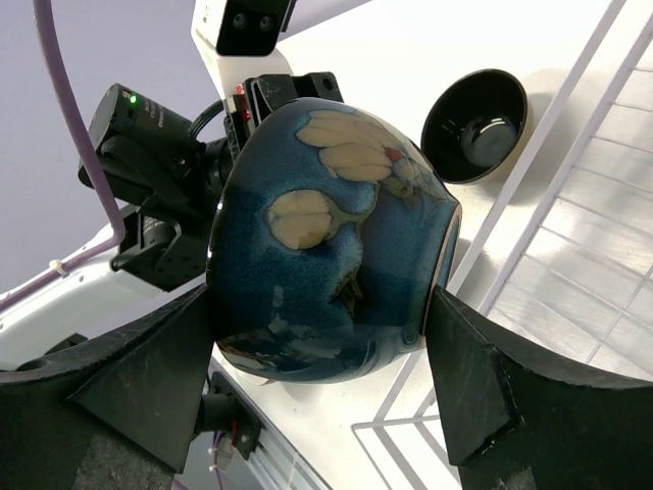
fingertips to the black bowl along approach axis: 0.289 meters
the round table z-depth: Not visible
